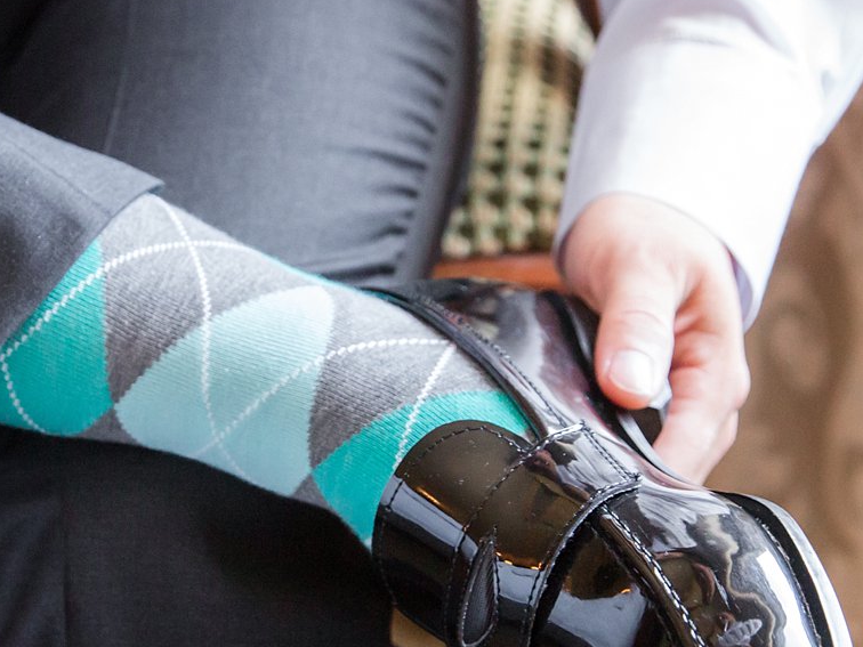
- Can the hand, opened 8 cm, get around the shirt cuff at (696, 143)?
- no
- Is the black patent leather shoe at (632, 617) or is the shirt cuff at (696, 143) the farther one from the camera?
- the shirt cuff
